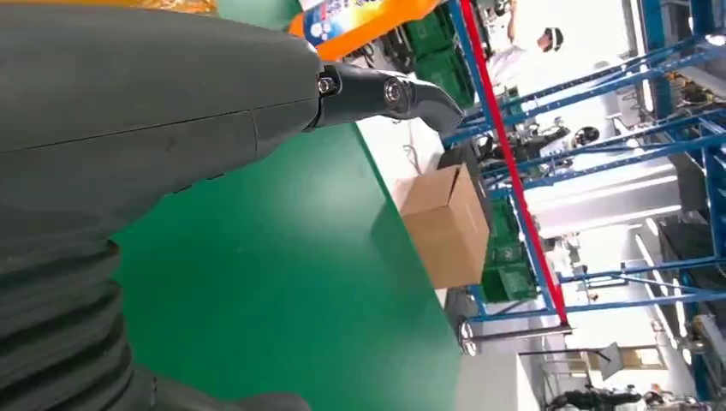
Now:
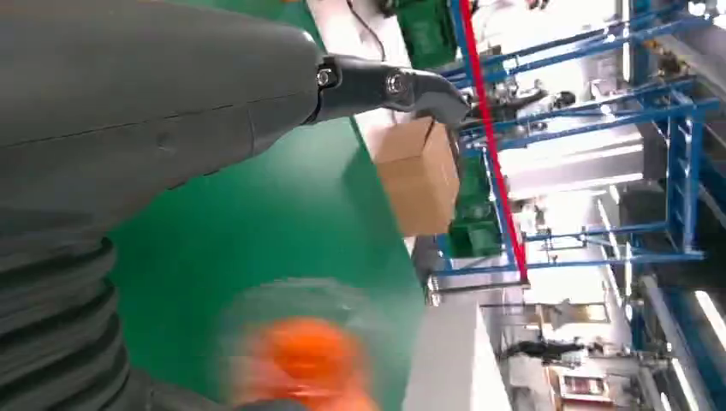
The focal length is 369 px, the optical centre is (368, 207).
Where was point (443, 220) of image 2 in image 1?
[474, 269]
